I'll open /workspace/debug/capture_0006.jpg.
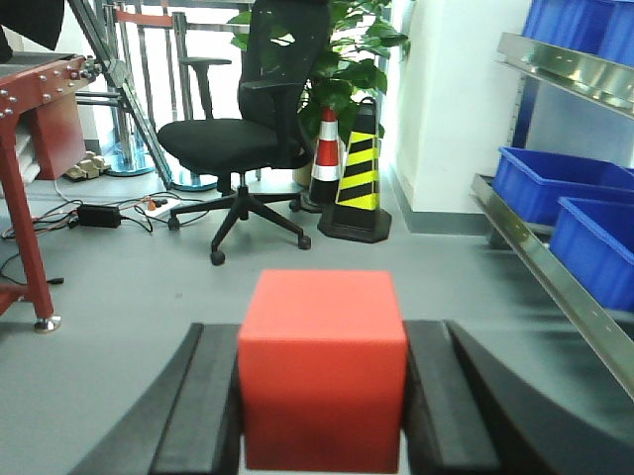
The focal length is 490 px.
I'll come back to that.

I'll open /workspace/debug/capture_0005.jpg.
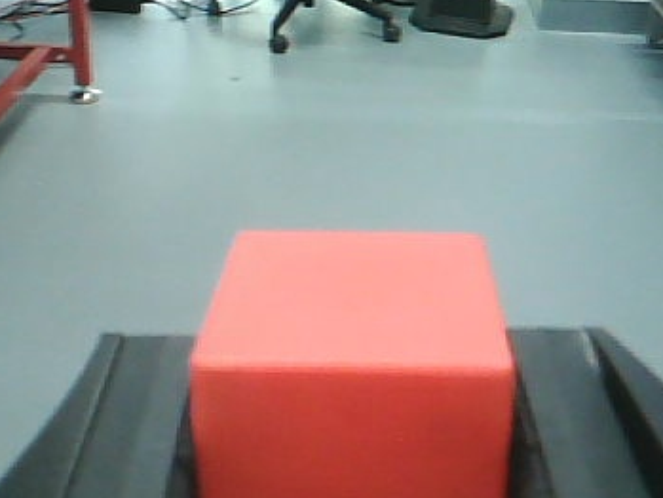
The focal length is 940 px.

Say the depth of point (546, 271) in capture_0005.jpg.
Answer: 189 cm.
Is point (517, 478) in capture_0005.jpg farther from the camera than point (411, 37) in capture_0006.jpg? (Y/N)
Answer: N.
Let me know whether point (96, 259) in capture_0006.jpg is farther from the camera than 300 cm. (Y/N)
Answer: N.
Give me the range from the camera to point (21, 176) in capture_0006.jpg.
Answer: 140 cm.
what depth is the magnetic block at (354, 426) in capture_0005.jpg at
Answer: 10 cm.
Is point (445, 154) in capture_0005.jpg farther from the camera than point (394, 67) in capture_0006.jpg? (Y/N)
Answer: N.
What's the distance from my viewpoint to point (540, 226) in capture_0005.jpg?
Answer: 202 cm.
